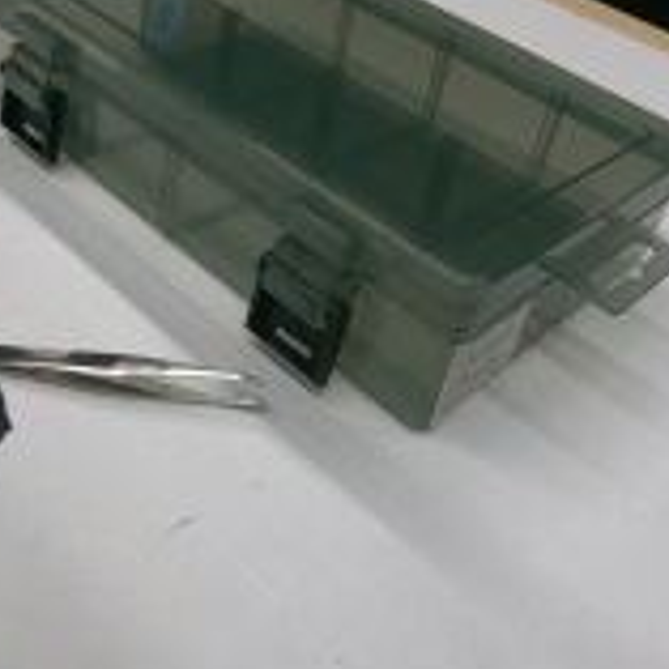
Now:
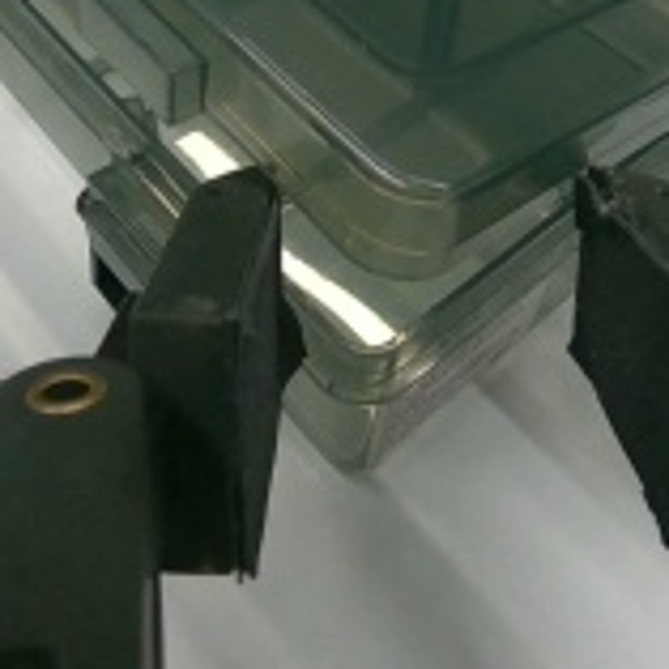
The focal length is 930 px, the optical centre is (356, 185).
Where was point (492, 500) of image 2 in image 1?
[502, 447]
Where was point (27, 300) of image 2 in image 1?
[198, 339]
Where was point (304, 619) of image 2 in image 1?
[407, 501]
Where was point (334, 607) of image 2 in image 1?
[423, 495]
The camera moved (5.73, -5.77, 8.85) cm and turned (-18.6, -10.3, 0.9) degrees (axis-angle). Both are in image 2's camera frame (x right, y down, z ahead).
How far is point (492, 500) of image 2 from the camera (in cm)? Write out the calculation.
Same point in image 1: (502, 447)
Lens distortion: small
Corrected for the turn = (502, 447) rotated by (18.6, 10.3, -0.9) degrees = (675, 139)
Parallax in y = 139 - 500 = -361 px
Pixels from centre = 139 - 185 = -46 px
Depth = (focal length · move down - pixels from centre · move ahead) / parallax = (930 · (-5.77) - (-46) · 8.85) / (-361) = (-5366.1 - (-407.1)) / (-361) = -4959 / (-361) = 13.7 cm
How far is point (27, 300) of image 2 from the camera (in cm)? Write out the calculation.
Same point in image 1: (198, 339)
Lens distortion: small
Corrected for the turn = (198, 339) rotated by (18.6, 10.3, -0.9) degrees = (368, 35)
Parallax in x = 368 - 27 = 341 px
Pixels from centre = 368 - 356 = 12 px
Depth = (focal length · move right - pixels from centre · move ahead) / parallax = (930 · 5.73 - 12 · 8.85) / 341 = (5328.9 - 106.2) / 341 = 5222.7 / 341 = 15.3 cm
